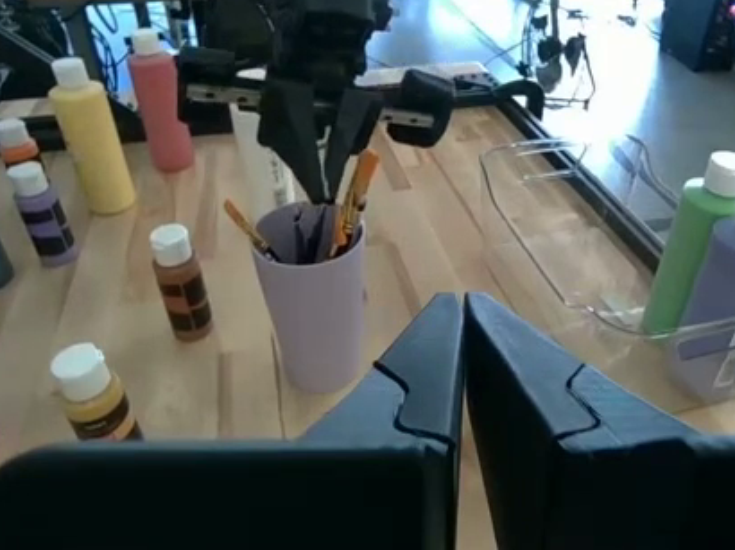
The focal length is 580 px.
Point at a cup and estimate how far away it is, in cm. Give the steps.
Position in the image: (311, 292)
Opposite edges: (263, 297), (363, 299)
Apparent span = √((363 - 263)² + (299 - 297)²) = 100 px
Actual span ≈ 7.1 cm
Distance from the camera = focal length × actual span / apparent span = 580 × 7.1 / 100 = 41.2 cm
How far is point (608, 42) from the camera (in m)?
3.618
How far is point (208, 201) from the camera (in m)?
0.650
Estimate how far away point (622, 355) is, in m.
0.476
